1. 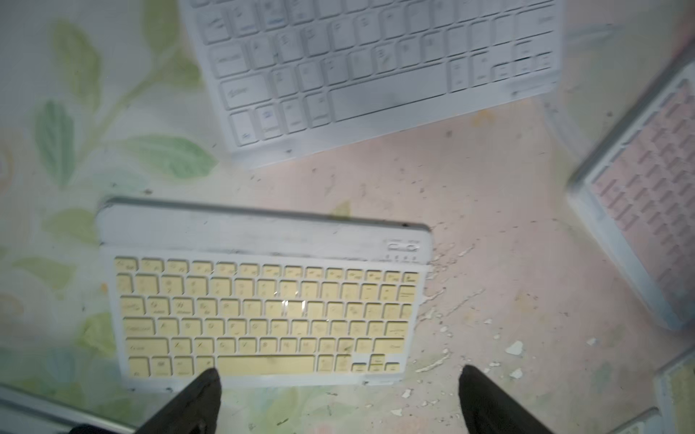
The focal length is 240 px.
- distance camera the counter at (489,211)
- The estimated depth of the counter at (489,211) from the camera is 207 mm.
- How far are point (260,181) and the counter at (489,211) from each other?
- The Euclidean distance from point (260,181) to the counter at (489,211) measures 189 mm.
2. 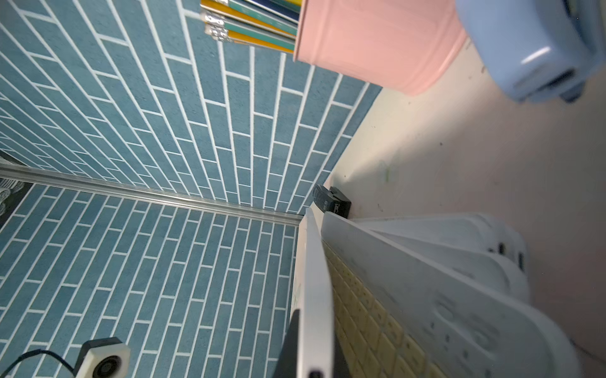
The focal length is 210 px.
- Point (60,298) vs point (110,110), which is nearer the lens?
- The nearer to the camera, of point (60,298) and point (110,110), is point (110,110).
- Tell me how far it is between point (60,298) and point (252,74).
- Measured in 3D, the distance from point (60,298) to point (252,74) is 735 mm.
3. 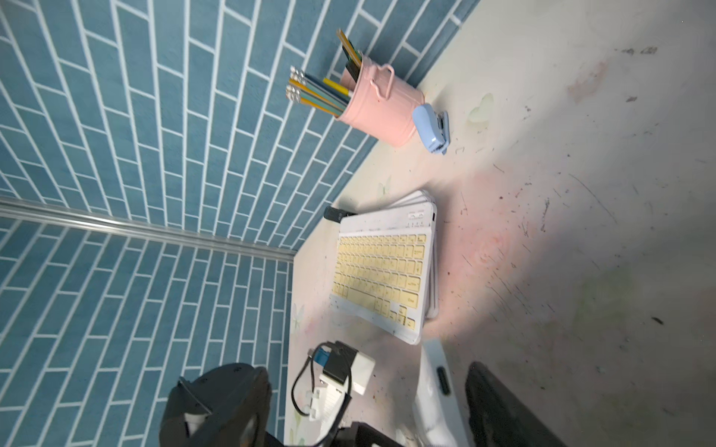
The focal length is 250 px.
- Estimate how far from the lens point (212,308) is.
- The camera sees point (212,308) at a depth of 731 mm.
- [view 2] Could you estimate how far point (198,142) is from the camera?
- Point (198,142) lies at roughly 463 mm from the camera.
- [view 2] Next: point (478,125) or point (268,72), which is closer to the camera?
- Of point (478,125) and point (268,72), the shallower in depth is point (478,125).
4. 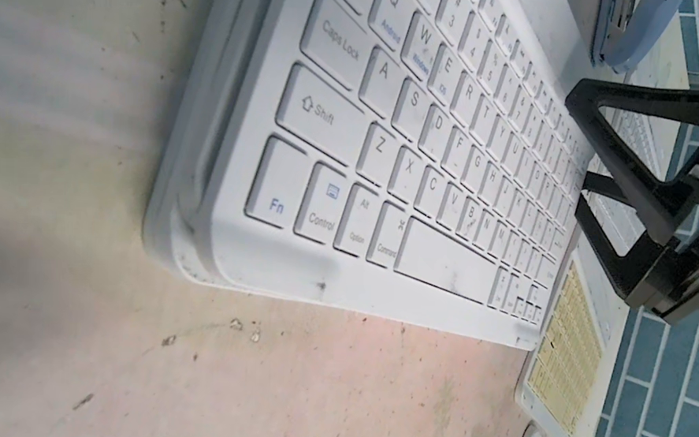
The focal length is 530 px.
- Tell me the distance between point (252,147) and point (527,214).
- Between point (252,147) and point (527,214), the distance is 165 mm.
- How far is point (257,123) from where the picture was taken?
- Point (257,123) lies at roughly 121 mm from the camera.
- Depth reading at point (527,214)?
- Point (527,214) sits 246 mm from the camera.
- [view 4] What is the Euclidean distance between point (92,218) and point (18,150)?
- Point (92,218) and point (18,150) sit about 19 mm from each other.
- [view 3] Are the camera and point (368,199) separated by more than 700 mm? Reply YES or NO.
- NO
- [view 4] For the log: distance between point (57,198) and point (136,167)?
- Point (57,198) and point (136,167) are 17 mm apart.
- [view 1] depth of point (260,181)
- Point (260,181) appears at a camera distance of 172 mm.
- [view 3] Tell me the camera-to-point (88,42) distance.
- Point (88,42) sits 367 mm from the camera.
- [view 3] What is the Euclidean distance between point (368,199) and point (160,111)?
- The distance from point (368,199) to point (160,111) is 411 mm.
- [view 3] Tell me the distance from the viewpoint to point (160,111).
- Point (160,111) is at a depth of 460 mm.
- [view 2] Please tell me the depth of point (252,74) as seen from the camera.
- Point (252,74) sits 308 mm from the camera.
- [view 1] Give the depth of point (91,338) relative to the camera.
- Relative to the camera, point (91,338) sits at a depth of 186 mm.
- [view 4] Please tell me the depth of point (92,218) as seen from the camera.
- Point (92,218) sits 125 mm from the camera.
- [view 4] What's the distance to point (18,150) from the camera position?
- The distance between the lens and point (18,150) is 112 mm.
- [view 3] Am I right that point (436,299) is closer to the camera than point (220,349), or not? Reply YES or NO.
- YES
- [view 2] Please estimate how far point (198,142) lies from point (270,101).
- Between point (198,142) and point (270,101), the distance is 214 mm.
